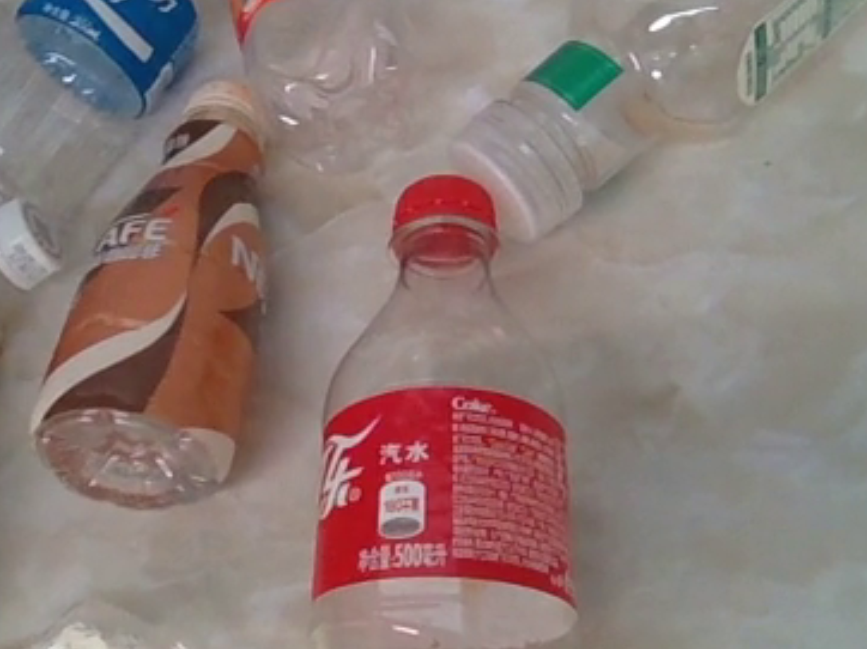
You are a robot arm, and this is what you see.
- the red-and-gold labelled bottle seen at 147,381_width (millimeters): 52
